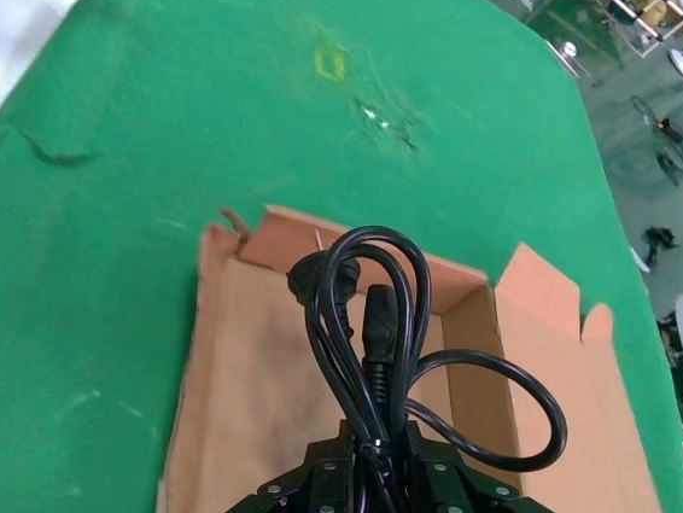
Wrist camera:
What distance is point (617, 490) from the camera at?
374 mm.
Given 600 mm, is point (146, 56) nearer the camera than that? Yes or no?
Yes.
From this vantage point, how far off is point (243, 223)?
278 mm.
